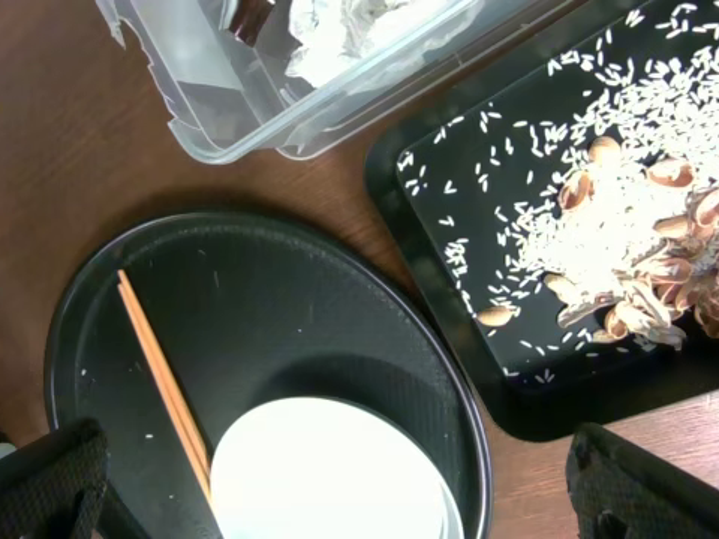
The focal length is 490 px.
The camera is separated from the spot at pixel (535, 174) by 271 millimetres.
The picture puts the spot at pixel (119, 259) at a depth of 358 millimetres.
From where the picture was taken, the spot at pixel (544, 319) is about 287 millimetres away.
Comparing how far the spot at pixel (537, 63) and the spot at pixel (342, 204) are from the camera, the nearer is the spot at pixel (537, 63).
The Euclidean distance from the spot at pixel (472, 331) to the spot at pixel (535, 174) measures 98 millimetres.
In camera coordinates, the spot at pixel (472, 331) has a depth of 300 millimetres.
